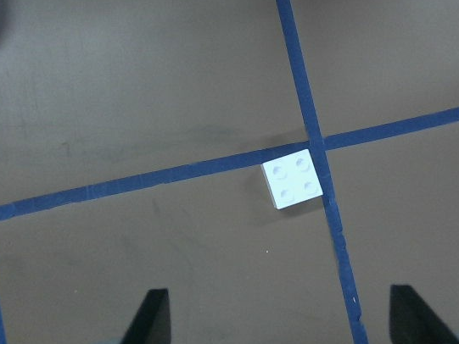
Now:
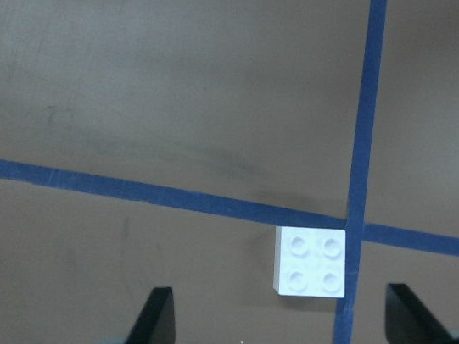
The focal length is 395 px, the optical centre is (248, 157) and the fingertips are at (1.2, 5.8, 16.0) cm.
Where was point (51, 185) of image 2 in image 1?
[90, 198]
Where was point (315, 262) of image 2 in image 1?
[294, 178]
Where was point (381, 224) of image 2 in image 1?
[335, 134]
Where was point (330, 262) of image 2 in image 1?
[304, 174]
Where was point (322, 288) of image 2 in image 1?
[306, 194]
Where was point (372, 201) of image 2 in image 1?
[322, 119]
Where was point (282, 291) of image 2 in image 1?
[279, 206]
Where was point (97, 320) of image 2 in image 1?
[162, 275]
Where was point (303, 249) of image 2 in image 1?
[282, 173]
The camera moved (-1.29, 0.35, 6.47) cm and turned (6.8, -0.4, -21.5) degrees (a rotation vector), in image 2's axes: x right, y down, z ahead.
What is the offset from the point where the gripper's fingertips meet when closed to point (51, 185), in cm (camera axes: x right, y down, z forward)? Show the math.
Match in image 1: (90, 198)
Lens distortion: small
With the camera's turn undone = (90, 198) rotated by (-6.8, 0.4, 21.5) degrees = (79, 184)
Shift in x = 79 - 51 = 28 px
Pixels from centre = 79 - 248 = -169 px
Depth = (focal length * move right - pixels from centre * move ahead) / shift = (395 * (-1.29) - (-169) * 6.47) / 28 = (-509.55 - (-1093.43)) / 28 = 583.88 / 28 = 20.9 cm
Right of the camera = (x - centre x) * depth / focal length = (51 - 248) * 20.9 / 395 = -10.4 cm
Down from the camera = (y - centre y) * depth / focal length = (185 - 157) * 20.9 / 395 = 1.5 cm
From the fingertips = (right, down, depth) - fingertips = (-10.4, 1.5, 20.9) - (1.2, 5.8, 16.0) = (-11.6, -4.3, 4.9) cm
Between the fingers? no
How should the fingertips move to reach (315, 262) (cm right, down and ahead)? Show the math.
Match in image 1: (294, 178)
Lens distortion: small
With the camera's turn undone = (294, 178) rotated by (-6.8, 0.4, 21.5) degrees = (278, 241)
Shift in x = 278 - 315 = -37 px
Pixels from centre = 278 - 248 = 30 px
Depth = (focal length * move right - pixels from centre * move ahead) / shift = (395 * (-1.29) - 30 * 6.47) / (-37) = (-509.55 - 194.1) / (-37) = -703.65 / (-37) = 19.0 cm
Right of the camera = (x - centre x) * depth / focal length = (315 - 248) * 19.0 / 395 = 3.2 cm
Down from the camera = (y - centre y) * depth / focal length = (262 - 157) * 19.0 / 395 = 5.1 cm
From the fingertips = (right, down, depth) - fingertips = (3.2, 5.1, 19.0) - (1.2, 5.8, 16.0) = (2.0, -0.7, 3.0) cm
Between the fingers? no
